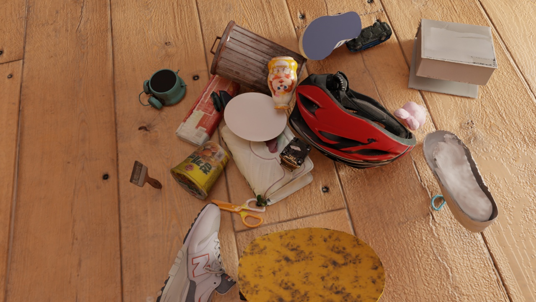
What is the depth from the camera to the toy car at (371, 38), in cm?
99.2
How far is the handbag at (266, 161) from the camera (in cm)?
85.0
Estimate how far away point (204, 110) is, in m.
0.93
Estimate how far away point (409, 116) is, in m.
0.85
